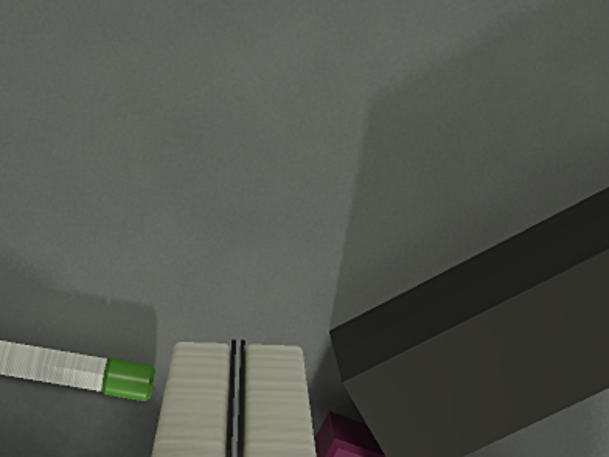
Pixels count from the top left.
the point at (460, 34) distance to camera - 179 mm
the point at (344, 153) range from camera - 185 mm
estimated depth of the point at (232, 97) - 179 mm
